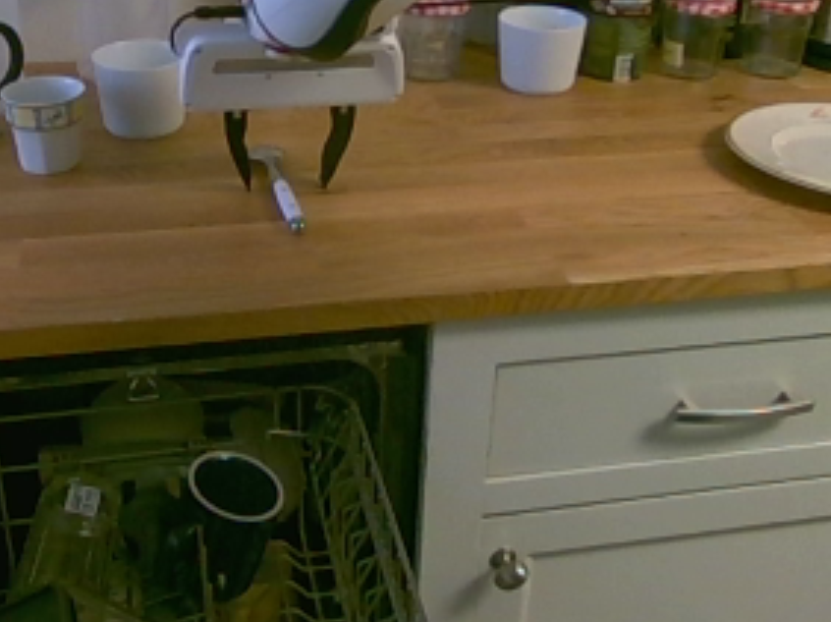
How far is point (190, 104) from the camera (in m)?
1.04
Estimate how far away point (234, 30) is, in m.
1.01
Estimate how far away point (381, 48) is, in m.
1.02
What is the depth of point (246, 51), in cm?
101.3
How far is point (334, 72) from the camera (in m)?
1.03
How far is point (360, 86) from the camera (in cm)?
104.7
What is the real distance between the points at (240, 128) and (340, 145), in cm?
9.6
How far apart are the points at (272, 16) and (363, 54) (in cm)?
20.0
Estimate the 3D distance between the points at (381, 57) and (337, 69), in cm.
4.0
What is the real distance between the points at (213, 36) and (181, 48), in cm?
3.5
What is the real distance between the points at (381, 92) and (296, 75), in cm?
8.0
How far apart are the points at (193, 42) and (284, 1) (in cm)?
18.8
